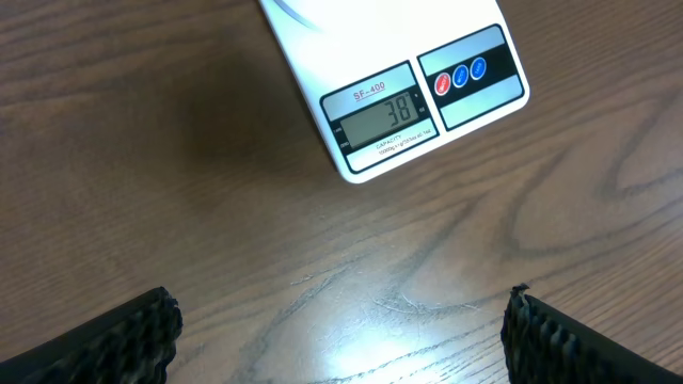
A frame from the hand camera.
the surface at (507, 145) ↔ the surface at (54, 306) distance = 32.8 centimeters
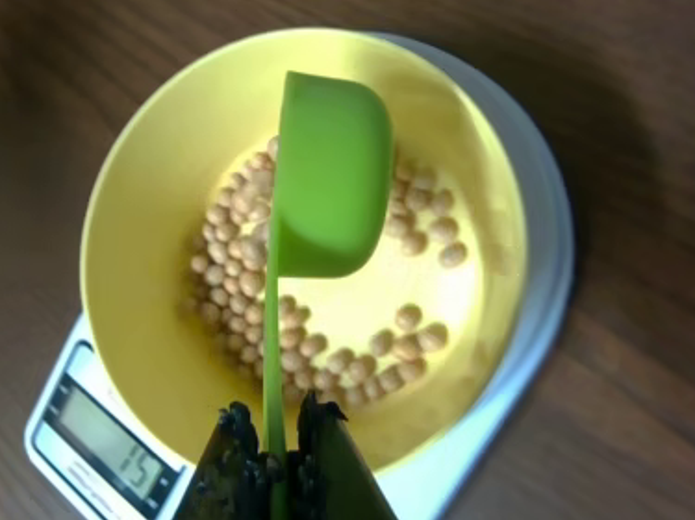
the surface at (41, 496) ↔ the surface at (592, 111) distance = 27.3 centimeters
